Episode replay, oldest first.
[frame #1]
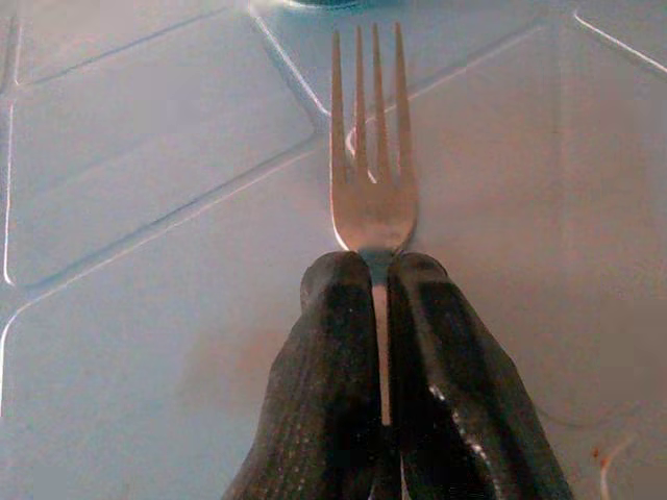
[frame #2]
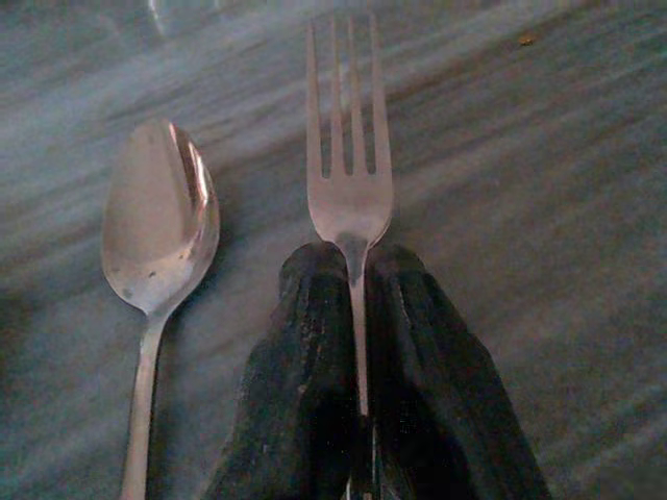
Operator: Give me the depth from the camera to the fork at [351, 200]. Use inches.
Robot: 4.6
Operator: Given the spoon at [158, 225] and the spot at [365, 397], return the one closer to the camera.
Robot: spot at [365, 397]
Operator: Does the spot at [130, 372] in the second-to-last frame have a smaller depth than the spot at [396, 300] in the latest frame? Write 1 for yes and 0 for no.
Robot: 0
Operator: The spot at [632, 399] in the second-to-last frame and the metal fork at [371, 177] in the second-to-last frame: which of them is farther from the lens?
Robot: metal fork at [371, 177] in the second-to-last frame
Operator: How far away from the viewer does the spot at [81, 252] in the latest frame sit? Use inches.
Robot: 5.3
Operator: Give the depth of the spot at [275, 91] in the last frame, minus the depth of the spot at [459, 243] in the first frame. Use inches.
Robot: 2.6
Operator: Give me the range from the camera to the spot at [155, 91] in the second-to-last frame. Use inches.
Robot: 6.5
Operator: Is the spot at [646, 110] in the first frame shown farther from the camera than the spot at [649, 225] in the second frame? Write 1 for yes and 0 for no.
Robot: 1
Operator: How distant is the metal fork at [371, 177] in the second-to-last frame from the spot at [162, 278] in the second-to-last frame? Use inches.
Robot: 2.6
